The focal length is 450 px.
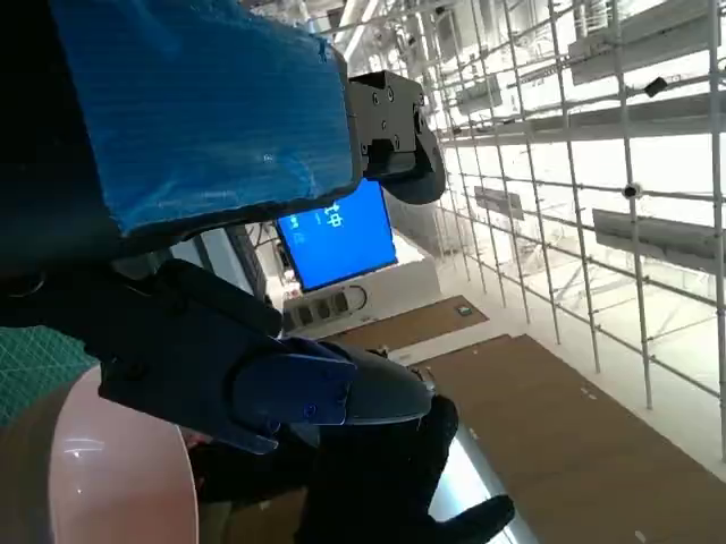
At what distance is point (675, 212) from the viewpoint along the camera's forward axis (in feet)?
9.043

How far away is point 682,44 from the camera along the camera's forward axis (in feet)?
7.569

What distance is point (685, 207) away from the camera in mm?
2677

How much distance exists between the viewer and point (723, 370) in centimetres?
258.7

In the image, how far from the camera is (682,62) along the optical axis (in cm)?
240.1

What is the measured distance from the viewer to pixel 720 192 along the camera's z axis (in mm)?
2360
